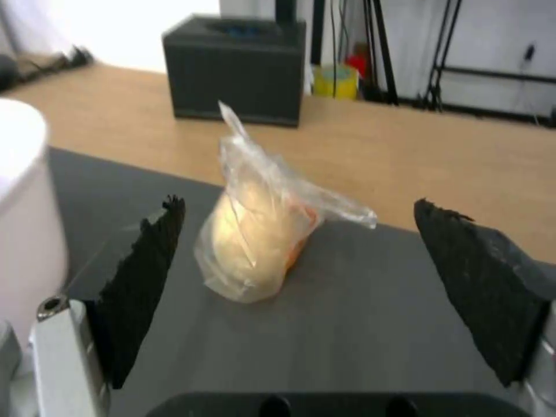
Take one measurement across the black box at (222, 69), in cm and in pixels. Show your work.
True size ≈ 19.7 cm
Endpoints: (167, 66), (303, 74)
Size in the image = √((303 - 167)² + (74 - 66)²) = 136 px
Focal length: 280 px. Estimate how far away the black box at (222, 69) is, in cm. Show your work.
Depth = focal length · true size / size in the image = 280 · 19.7 / 136 = 40.6 cm
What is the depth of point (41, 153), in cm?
19.0
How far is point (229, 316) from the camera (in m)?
0.22
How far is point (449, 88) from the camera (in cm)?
241.3
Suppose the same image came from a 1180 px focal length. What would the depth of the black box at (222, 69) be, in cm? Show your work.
Depth = focal length · true size / size in the image = 1180 · 19.7 / 136 = 170.9 cm
